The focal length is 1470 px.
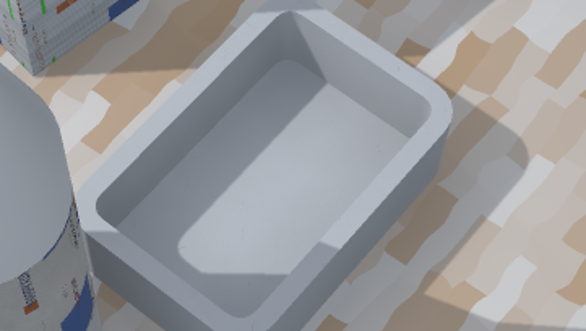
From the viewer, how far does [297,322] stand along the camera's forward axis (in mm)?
520

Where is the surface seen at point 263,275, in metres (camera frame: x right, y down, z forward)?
(-0.011, 0.040, 0.538)

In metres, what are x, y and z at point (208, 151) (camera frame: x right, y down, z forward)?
(-0.032, -0.005, 0.563)

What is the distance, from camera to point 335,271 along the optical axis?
521mm

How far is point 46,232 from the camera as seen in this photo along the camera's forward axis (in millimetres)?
407

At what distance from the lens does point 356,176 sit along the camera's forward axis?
56.0 centimetres

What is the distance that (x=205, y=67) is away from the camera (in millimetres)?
543

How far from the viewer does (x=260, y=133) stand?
0.568 m

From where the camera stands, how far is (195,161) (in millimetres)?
561

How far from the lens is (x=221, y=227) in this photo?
21.54 inches

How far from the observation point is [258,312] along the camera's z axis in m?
0.495
